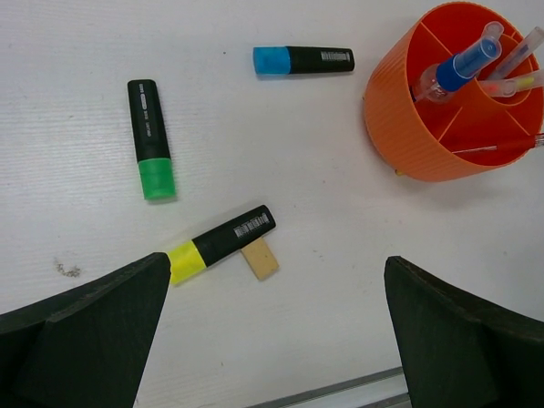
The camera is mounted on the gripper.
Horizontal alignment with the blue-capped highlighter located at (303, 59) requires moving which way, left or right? right
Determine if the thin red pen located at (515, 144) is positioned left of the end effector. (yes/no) No
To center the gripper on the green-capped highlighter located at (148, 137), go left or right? left
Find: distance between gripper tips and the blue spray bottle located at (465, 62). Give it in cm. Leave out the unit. 20.2
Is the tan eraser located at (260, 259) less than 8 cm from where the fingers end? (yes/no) No
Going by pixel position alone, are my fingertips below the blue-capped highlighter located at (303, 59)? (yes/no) Yes
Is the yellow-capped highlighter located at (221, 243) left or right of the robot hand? left
